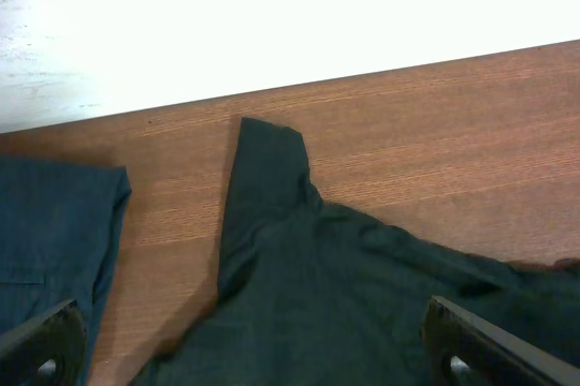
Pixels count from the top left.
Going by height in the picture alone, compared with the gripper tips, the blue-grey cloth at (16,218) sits higher.
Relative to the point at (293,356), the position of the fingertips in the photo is higher.
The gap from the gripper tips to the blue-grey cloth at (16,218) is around 31.3 cm.
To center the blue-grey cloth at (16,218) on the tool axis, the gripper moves 22.0 cm left and 8.8 cm down.
